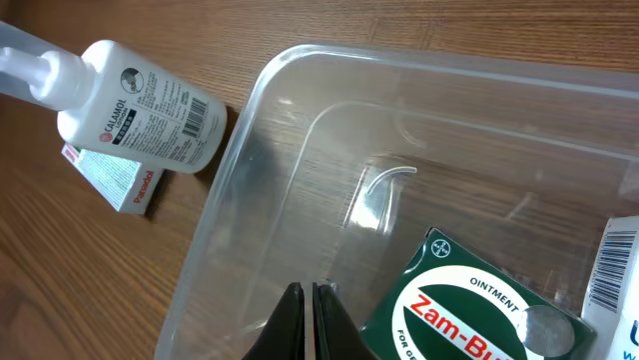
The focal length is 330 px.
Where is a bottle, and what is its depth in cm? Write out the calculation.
Position in the image: (136, 115)
Edge pixels: (96, 151), (123, 47)
Span in pixels = sqrt((123 - 96)**2 + (151 - 47)**2) = 107 px
Physical span ~ 6.0 cm
Distance = focal length * physical span / span in pixels = 330 * 6.0 / 107 = 18.5 cm
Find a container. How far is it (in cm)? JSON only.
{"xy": [393, 143], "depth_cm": 19.1}
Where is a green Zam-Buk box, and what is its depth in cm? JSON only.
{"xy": [457, 313], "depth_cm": 13.0}
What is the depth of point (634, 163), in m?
0.14
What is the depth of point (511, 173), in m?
0.16
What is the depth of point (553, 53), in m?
0.16
